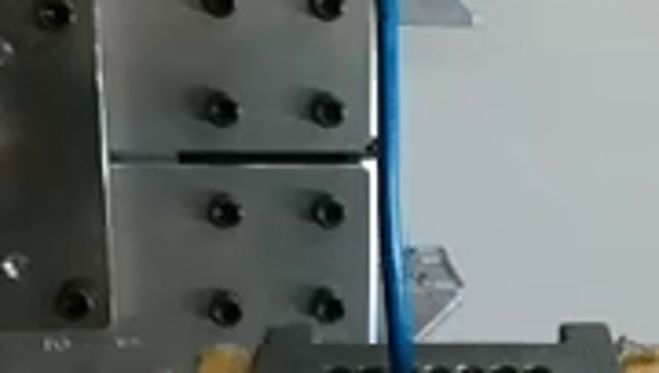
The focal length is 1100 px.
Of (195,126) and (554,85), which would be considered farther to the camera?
(554,85)

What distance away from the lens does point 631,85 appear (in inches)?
14.26

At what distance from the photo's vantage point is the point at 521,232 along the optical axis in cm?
37.3

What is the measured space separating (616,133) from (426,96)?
6.7cm

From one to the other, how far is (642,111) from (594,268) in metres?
0.057

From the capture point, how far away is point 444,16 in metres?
0.336

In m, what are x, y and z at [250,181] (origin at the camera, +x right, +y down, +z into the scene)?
(-0.023, -0.002, 0.323)

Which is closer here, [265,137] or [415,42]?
[265,137]

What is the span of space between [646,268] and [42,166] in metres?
0.204

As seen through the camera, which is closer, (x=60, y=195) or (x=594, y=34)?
(x=60, y=195)

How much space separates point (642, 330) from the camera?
1.268 ft

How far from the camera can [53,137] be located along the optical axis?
0.313 meters

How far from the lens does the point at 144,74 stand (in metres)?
0.315

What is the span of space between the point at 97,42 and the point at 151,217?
5.2 centimetres

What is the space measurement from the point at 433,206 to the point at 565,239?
48 mm

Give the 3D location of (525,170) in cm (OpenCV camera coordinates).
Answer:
(6.6, -0.6, 36.8)

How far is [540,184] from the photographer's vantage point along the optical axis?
37.0 cm

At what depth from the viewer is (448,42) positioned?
35.4cm

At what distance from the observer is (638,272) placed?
0.380 m

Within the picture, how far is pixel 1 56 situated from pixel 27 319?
0.245 ft

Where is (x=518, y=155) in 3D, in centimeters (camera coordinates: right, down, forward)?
(6.3, -1.1, 36.6)
